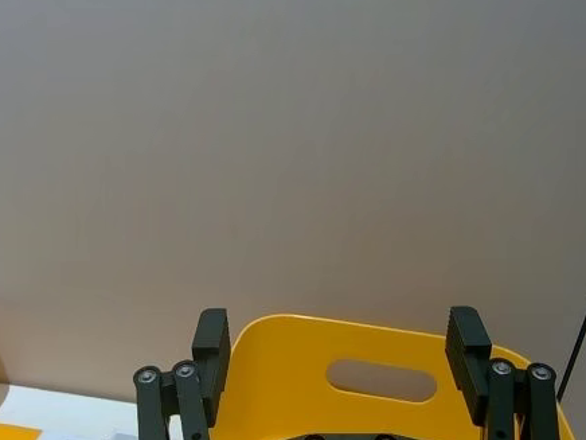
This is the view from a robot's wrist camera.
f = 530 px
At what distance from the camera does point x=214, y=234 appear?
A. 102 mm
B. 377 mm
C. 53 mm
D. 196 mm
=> B.
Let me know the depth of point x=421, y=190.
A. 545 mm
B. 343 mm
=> B.
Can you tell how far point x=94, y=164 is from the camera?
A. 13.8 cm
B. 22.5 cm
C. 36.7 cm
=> C.
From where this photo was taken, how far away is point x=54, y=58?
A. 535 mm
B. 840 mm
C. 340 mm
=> C.
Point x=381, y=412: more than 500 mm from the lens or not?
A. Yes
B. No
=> B.
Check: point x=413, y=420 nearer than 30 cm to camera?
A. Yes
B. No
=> B.
